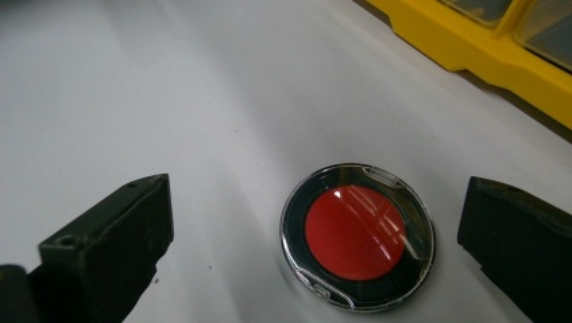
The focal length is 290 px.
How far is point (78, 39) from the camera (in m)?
0.228
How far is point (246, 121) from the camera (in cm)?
16.6
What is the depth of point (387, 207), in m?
0.124
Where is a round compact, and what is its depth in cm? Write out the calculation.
Pixel: (358, 234)
Opposite edges: (287, 202), (428, 272)
Span in pixels = sqrt((428 - 287)^2 + (272 - 202)^2) = 157 px
Actual span ≈ 6.1 cm
Depth = focal length * actual span / span in pixels = 290 * 6.1 / 157 = 11.3 cm
